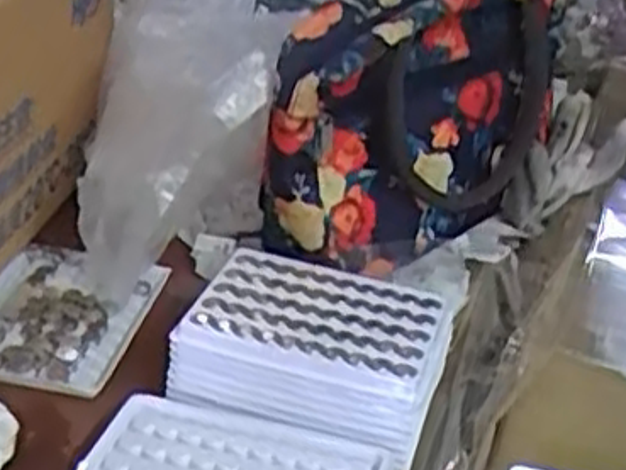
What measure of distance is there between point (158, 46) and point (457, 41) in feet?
0.599

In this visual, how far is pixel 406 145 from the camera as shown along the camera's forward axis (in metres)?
0.630

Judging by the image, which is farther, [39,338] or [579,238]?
[579,238]

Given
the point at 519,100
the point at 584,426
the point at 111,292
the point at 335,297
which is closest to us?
the point at 584,426

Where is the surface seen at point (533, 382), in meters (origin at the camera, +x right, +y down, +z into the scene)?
(0.108, 0.072, 0.515)

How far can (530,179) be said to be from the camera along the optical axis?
703 millimetres

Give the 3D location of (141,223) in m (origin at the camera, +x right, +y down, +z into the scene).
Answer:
(-0.096, -0.007, 0.605)

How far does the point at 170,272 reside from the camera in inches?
25.34

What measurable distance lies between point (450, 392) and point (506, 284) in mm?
93

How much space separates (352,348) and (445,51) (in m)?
0.237

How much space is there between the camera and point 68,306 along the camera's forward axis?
1.984ft

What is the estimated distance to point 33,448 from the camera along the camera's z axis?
0.514 meters

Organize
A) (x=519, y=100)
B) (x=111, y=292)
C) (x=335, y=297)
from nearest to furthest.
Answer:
1. (x=335, y=297)
2. (x=111, y=292)
3. (x=519, y=100)

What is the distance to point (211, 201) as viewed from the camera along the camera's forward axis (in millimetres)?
715

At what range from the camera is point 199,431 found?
501mm

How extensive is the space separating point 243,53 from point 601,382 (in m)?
0.261

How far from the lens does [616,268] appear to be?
59.0 centimetres

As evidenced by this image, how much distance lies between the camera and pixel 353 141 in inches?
23.96

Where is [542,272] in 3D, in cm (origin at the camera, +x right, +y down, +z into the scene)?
(14.3, 2.3, 65.7)

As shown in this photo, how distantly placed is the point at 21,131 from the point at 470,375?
11.17 inches

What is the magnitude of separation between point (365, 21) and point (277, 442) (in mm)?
241

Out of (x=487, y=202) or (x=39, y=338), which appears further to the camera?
(x=487, y=202)
